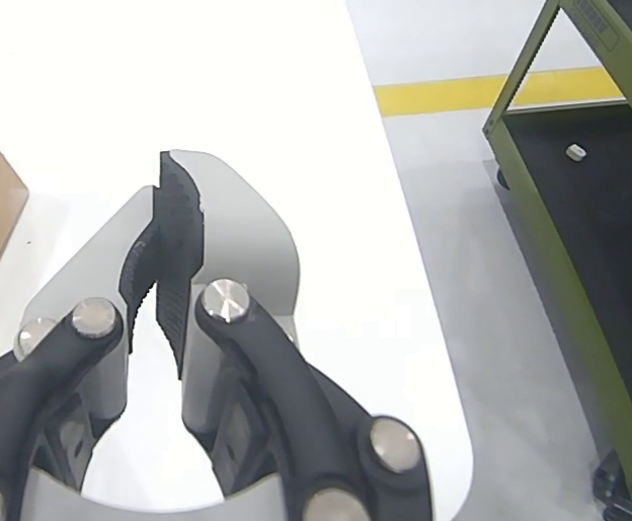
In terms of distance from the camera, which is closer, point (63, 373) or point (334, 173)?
point (63, 373)

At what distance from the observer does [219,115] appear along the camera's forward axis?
40.9 centimetres

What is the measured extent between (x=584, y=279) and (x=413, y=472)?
3.042ft

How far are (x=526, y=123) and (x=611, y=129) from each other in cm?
16.3

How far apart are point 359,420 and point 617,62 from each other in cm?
80.0

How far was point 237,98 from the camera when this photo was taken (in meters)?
0.42

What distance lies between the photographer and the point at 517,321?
3.291 feet

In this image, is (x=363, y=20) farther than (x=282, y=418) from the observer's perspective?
Yes

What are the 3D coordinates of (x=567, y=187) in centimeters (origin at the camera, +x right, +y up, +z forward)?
(44.6, 13.6, 100.9)

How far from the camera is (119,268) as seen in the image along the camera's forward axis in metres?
0.10

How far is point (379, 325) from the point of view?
13.27 inches

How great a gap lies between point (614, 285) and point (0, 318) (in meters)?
0.92

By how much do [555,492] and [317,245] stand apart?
0.73 metres

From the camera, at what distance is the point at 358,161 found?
1.288 ft

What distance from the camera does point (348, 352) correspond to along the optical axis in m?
0.33

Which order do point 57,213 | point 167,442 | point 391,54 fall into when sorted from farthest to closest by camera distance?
point 391,54
point 57,213
point 167,442

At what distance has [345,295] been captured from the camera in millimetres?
344

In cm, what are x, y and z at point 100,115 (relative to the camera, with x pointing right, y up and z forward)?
(-19.6, 13.2, 40.5)

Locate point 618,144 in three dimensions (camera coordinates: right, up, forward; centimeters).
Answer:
(56.9, 22.4, 106.6)

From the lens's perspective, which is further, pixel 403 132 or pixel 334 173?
pixel 403 132

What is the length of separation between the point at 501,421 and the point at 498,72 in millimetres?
832

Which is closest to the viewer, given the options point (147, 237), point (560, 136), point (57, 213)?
point (147, 237)

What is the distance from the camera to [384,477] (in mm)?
75
